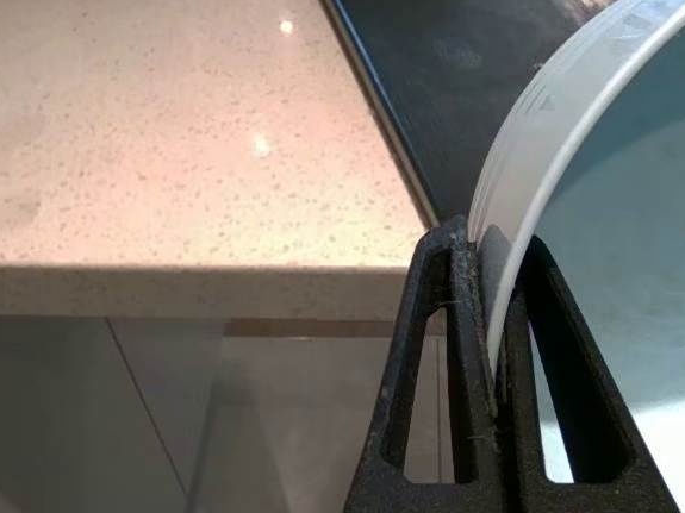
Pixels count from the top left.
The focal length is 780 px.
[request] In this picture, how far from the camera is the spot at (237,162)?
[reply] 41.9 cm
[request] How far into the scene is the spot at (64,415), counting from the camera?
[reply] 70.2 cm
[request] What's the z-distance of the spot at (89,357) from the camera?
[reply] 75.1 cm
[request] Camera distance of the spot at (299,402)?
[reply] 127.2 cm
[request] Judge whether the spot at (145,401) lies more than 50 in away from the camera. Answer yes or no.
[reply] no
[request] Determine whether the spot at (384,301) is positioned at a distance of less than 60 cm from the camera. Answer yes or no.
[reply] yes
